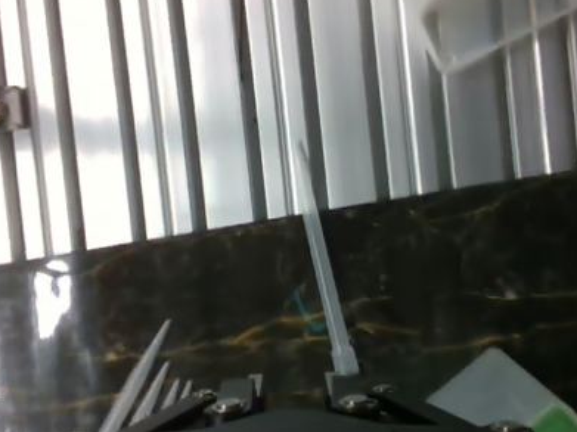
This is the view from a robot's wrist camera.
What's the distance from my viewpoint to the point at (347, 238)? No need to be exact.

42 cm

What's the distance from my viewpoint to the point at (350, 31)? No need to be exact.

42 cm

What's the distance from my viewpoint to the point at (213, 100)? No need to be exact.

43 cm

